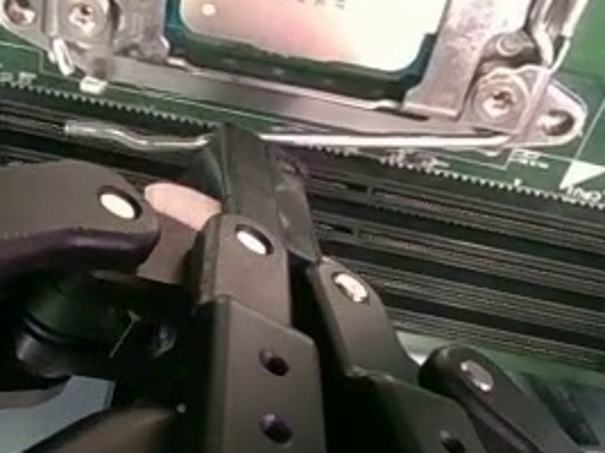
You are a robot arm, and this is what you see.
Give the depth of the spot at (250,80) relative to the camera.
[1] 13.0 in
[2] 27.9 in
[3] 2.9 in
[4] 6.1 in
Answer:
4
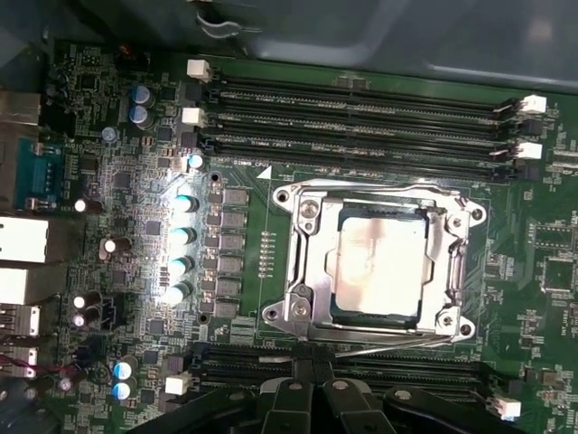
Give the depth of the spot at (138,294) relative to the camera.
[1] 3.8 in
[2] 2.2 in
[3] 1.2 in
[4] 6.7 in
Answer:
4
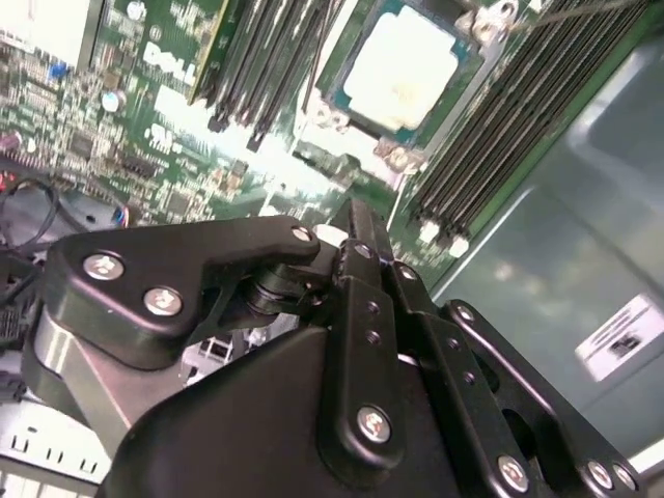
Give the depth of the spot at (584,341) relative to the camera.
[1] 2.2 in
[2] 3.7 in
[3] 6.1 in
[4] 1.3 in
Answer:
3
